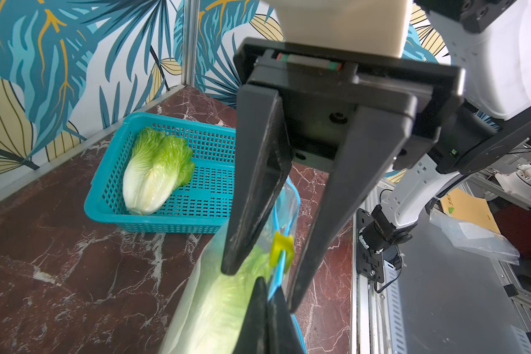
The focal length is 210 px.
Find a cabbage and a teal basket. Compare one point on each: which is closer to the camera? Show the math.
Cabbage: pixel (161, 167), depth: about 43.5 cm
Teal basket: pixel (194, 211), depth: about 49.1 cm
Depths: 43.5 < 49.1
Closer to the camera: cabbage
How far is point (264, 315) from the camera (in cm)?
7.1
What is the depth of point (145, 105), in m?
0.68
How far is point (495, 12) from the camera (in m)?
0.14
